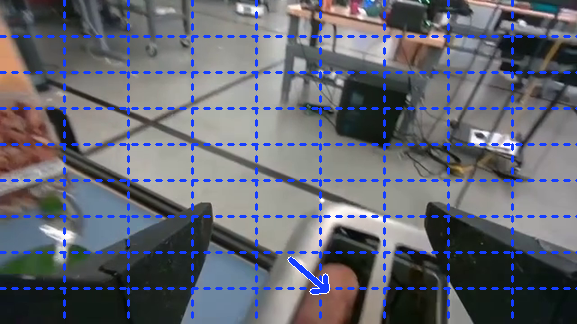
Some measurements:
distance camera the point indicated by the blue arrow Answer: About 165 millimeters.
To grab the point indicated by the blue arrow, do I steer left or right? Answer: Right.
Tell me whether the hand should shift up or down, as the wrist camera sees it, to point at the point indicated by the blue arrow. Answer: Down.
